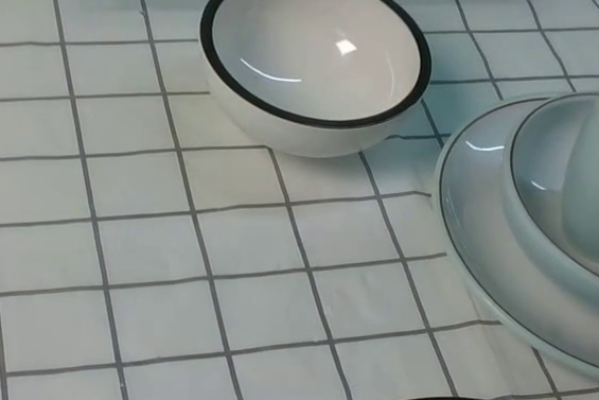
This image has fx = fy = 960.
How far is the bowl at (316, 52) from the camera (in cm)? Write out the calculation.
Physical size ≈ 11.1 cm
Edges: (206, 62), (430, 62)
Size in the image = 430 - 206 = 224 px
Distance = focal length · physical size / size in the image = 960 · 11.1 / 224 = 47.6 cm
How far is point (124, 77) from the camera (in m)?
0.503
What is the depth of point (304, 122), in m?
0.430
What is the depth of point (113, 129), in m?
0.481
